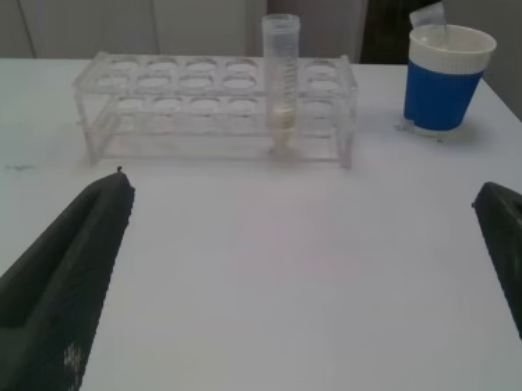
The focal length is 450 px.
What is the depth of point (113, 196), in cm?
10.8
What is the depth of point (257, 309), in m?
0.289
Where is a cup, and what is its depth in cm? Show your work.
Location: (451, 48)
Edge pixels: (445, 133), (454, 25)
Size in the image = sqrt((454 - 445)**2 + (133 - 25)**2) = 108 px
Real size ~ 10.4 cm
Depth = focal length * real size / size in the image = 450 * 10.4 / 108 = 43.3 cm
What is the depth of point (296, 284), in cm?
30.6
